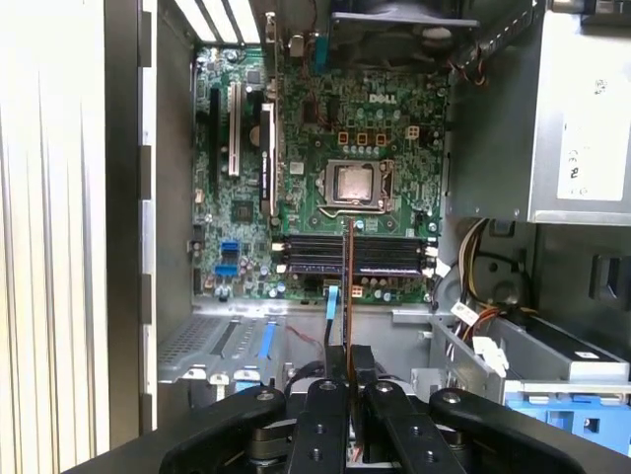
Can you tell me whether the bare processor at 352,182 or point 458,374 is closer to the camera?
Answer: point 458,374
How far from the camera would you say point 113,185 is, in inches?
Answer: 9.0
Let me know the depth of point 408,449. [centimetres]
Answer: 8.0
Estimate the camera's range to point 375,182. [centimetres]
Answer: 37.9
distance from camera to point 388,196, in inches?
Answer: 15.1
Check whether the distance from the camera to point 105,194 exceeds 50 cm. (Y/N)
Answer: N
